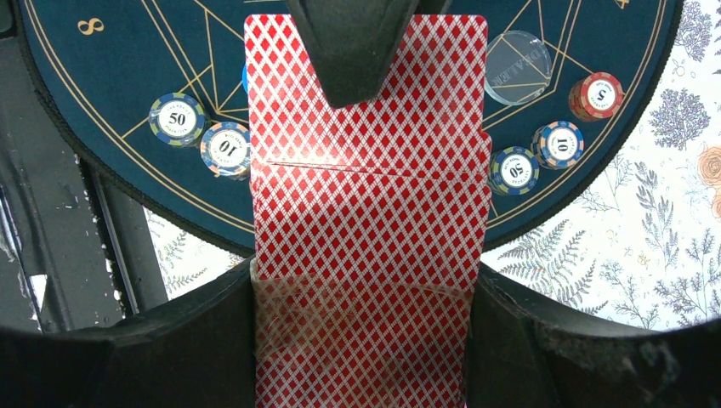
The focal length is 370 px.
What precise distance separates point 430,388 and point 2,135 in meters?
0.369

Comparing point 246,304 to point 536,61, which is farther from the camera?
point 536,61

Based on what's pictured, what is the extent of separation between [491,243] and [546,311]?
25.8 cm

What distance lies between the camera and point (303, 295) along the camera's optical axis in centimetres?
10.5

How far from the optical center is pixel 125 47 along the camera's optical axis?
28.5 cm

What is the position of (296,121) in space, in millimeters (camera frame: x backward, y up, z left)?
(-98, 23, 18)

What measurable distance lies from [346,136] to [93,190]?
0.297 meters

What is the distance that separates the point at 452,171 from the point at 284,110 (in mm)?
48

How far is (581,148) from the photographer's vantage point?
316 mm

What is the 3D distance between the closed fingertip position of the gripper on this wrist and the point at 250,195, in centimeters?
18.3

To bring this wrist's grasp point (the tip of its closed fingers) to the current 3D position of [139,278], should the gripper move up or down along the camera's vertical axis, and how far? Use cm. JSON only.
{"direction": "down", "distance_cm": 4.1}

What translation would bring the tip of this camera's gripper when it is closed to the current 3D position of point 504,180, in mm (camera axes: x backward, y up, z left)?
(-154, 41, -117)

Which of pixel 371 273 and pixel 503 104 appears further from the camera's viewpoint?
pixel 503 104

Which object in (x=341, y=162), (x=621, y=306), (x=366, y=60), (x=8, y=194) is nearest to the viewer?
(x=366, y=60)

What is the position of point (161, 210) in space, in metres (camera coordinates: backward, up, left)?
(-0.297, -0.002, 0.164)

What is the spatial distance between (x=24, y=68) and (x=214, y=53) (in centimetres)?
14.6

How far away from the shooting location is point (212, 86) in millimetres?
299

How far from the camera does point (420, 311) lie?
0.349 feet

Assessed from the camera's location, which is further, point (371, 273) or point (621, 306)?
point (621, 306)

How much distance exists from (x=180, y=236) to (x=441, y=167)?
27.0cm

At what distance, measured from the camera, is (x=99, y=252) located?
0.975 feet

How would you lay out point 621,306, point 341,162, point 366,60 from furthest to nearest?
point 621,306 → point 341,162 → point 366,60

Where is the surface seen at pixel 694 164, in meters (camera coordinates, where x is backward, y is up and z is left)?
(-0.351, 0.042, -0.319)

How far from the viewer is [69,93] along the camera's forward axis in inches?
11.00

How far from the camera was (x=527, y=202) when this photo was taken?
32.9 centimetres

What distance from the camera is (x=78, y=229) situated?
29.5cm

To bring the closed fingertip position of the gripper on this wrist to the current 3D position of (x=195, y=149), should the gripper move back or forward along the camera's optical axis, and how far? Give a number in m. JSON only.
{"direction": "forward", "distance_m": 0.148}
